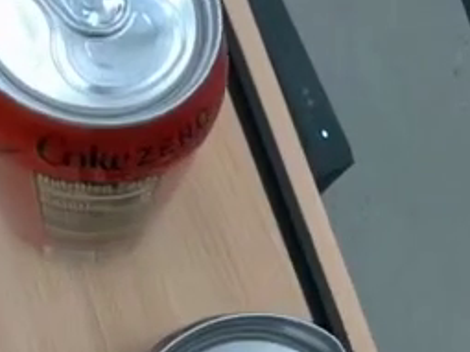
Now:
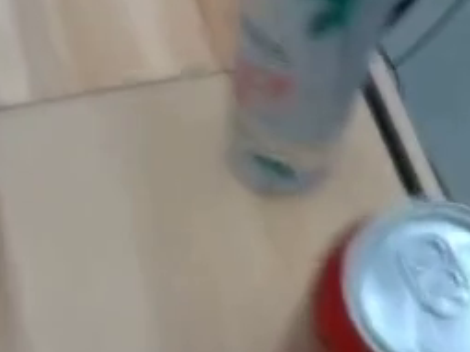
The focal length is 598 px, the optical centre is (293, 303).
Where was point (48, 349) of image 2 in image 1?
out of view
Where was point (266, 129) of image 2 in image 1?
out of view
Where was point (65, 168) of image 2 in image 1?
out of view
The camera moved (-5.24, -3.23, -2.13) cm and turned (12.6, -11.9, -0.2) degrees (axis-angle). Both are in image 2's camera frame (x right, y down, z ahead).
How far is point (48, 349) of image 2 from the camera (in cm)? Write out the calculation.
Match in image 1: out of view, so can't triangulate
Depth by eye ≈ 26.4 cm
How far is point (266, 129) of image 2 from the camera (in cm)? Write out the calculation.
Match in image 1: out of view, so can't triangulate
Depth by eye ≈ 25.9 cm
